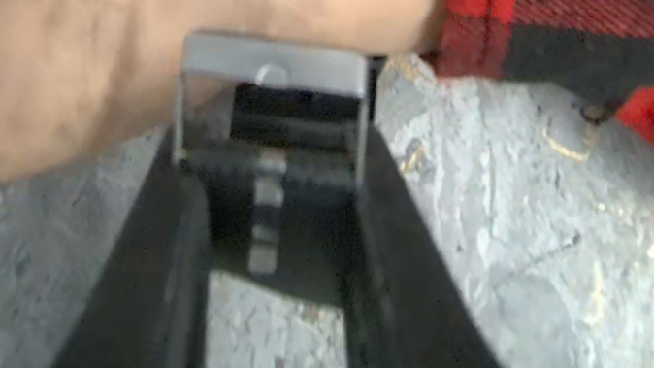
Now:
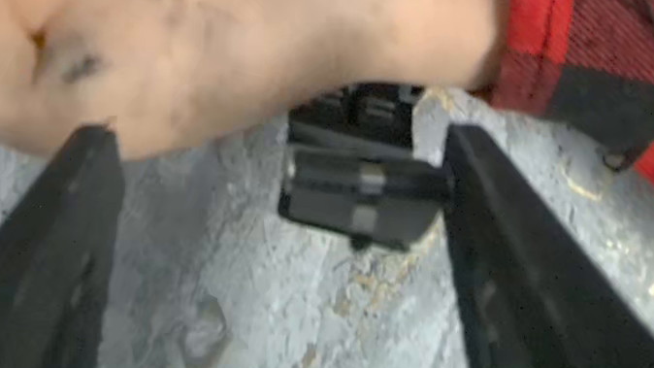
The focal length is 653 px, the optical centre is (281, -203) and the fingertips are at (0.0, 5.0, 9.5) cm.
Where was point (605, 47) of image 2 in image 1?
[561, 0]
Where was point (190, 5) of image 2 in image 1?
out of view
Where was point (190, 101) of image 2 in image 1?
[79, 108]
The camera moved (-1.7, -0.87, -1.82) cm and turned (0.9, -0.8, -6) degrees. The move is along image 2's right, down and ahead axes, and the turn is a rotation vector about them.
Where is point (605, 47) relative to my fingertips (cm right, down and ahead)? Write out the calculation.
Match in image 1: (561, 0)
Lens distortion: small
Corrected for the turn = (561, 0) rotated by (-0.9, 0.8, 6) degrees = (550, 42)
Shift in x = 550 - 605 = -55 px
Pixels from centre = 550 - 281 = 269 px
Depth = (focal length * move right - pixels from centre * move ahead) / shift = (653 * (-1.7) - 269 * (-1.82)) / (-55) = (-1110.1 - (-489.58)) / (-55) = -620.52 / (-55) = 11.3 cm
Right of the camera ~ 5.6 cm
Down from the camera ~ 4.1 cm
From the fingertips = (right, down, depth) - fingertips = (5.6, 4.1, 11.3) - (0.0, 5.0, 9.5) = (5.6, -0.9, 1.8) cm
Would the fingertips close on that exact spot? no
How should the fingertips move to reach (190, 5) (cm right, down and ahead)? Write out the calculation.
Match in image 1: out of view, so can't triangulate
Depth by eye ~ 11.8 cm
Right of the camera ~ -1.6 cm
Down from the camera ~ 3.5 cm
From the fingertips = (right, down, depth) - fingertips = (-1.6, 3.5, 11.8) - (0.0, 5.0, 9.5) = (-1.6, -1.5, 2.3) cm
Would the fingertips close on that exact spot? no
